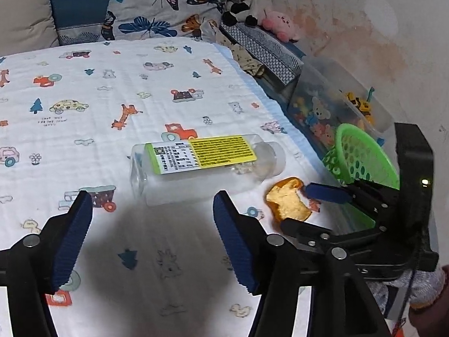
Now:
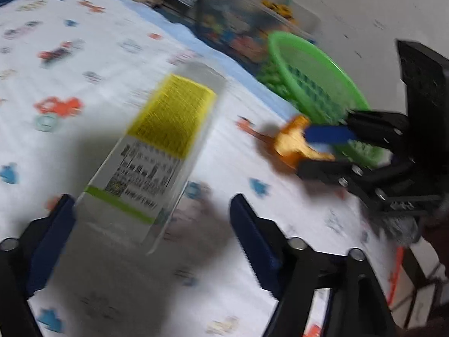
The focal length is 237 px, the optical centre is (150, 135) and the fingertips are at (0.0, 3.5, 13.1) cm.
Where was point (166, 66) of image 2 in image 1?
[257, 129]
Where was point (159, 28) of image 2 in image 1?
[258, 99]
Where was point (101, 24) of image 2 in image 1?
[217, 83]
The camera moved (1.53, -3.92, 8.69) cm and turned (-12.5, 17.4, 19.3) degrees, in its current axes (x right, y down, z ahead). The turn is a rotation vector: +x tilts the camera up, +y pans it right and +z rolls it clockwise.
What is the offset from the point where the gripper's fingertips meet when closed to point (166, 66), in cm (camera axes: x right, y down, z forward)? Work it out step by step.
Match in image 1: (257, 129)
Lens distortion: small
Without the rotation = (257, 129) rotated by (12.5, -17.4, -19.3) degrees = (166, 57)
Shift in y = 57 - 66 = -9 px, too small to triangulate
Depth: about 23.9 cm
Right of the camera: about 1.7 cm
Down from the camera: about -7.1 cm
From the fingertips = (right, down, depth) - fingertips = (1.7, -7.1, 23.9) - (0.0, 3.5, 13.1) = (1.7, -10.6, 10.8) cm
Between the fingers? no
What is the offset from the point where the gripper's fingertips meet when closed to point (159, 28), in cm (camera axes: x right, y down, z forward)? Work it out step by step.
Match in image 1: (258, 99)
Lens distortion: too large to triangulate
Depth: about 28.3 cm
Right of the camera: about 1.2 cm
Down from the camera: about -13.7 cm
From the fingertips = (right, down, depth) - fingertips = (1.2, -13.7, 28.3) - (0.0, 3.5, 13.1) = (1.2, -17.2, 15.2) cm
Between the fingers? no
